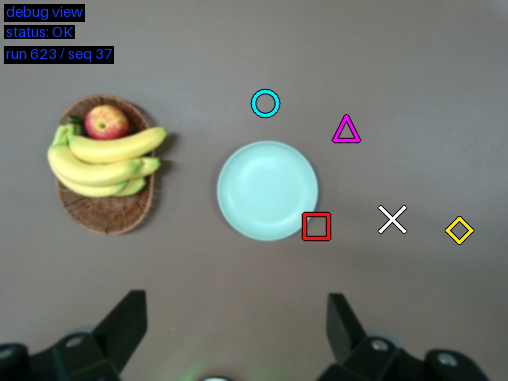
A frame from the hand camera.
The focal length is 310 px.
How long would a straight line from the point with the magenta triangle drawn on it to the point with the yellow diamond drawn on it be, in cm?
Around 31.1 cm.
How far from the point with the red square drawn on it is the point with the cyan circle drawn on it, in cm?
Looks like 27.0 cm.
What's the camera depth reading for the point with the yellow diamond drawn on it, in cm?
Estimated at 62.2 cm.
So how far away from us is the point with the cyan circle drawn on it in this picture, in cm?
Somewhere near 61.1 cm.
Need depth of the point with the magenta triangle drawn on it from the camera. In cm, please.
The depth is 60.8 cm.
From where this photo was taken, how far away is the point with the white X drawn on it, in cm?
I'd estimate 62.7 cm.
